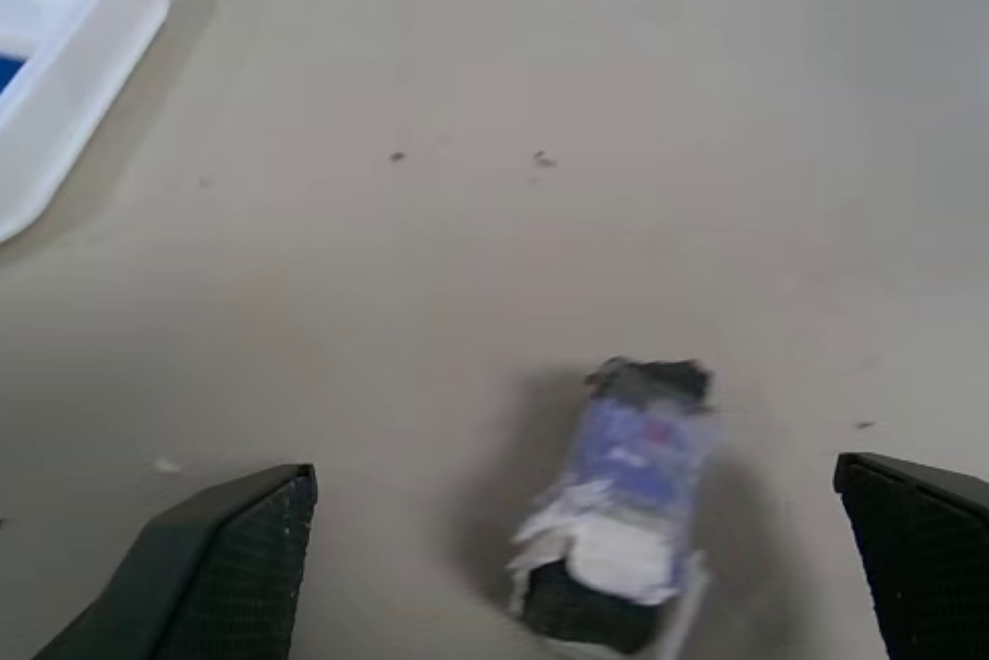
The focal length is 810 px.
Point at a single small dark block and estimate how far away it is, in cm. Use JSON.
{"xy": [615, 512], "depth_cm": 9.1}
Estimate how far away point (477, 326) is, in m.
0.13
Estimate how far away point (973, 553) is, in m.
0.07
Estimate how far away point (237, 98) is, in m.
0.15
